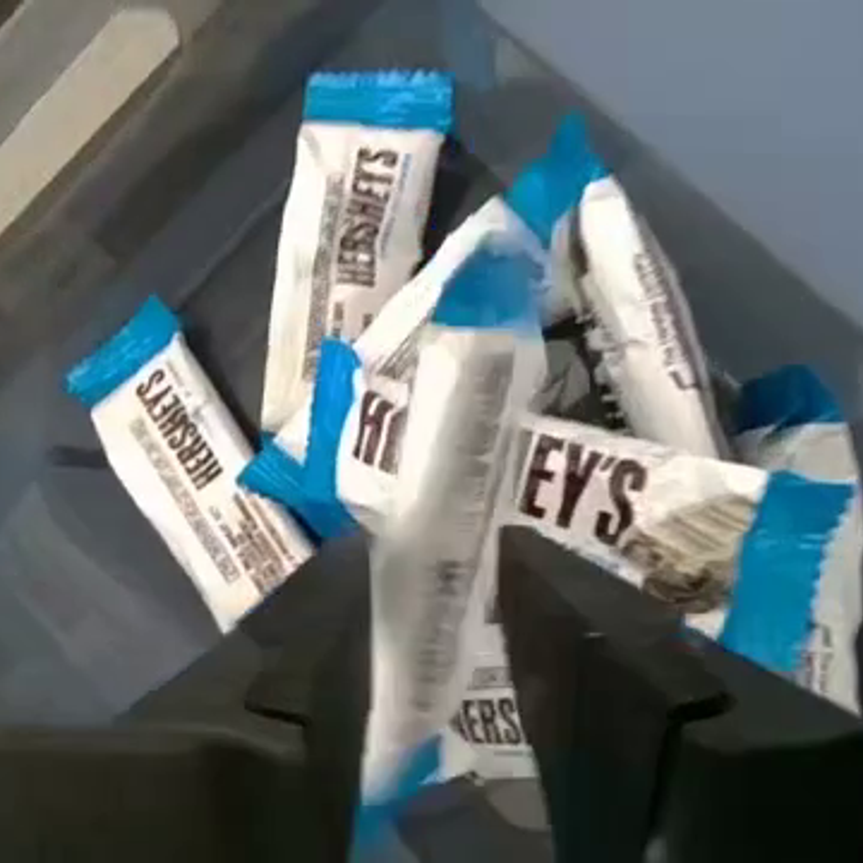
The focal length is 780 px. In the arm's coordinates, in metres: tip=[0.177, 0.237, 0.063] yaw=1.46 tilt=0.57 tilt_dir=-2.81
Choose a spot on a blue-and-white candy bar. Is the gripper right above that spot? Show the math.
Blue-and-white candy bar: at (430, 518)
Spot straight below the gripper: (455, 573)
Offset right in the image ≈ -0.004 m
Offset up in the image ≈ 0.009 m
Image right, in the arm's axes = (cos(yaw), sin(yaw)) = (cos(1.46), sin(1.46)) = (0.111, 0.994)
Image up, in the arm's axes = (-sin(yaw), cos(yaw)) = (-0.994, 0.111)
Move = offset right · image right + offset up · image up = -0.004 · (0.111, 0.994) + 0.009 · (-0.994, 0.111) = (-0.009, -0.003) m
Target = tip + move = (0.177, 0.237) + (-0.009, -0.003) = (0.168, 0.234) m
Distance to move = √((-0.009)² + (-0.003)²) = 0.009 m
Lined up (within 0.02 m)? 0.009 < 0.02, so yes
